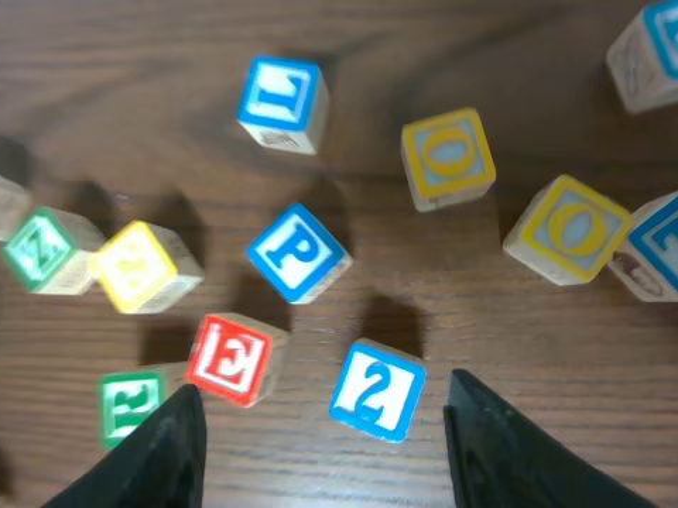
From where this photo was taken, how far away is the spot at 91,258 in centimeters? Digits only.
19.4
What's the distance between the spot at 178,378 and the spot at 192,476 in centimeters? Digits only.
11.6
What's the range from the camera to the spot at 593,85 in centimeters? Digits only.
20.5
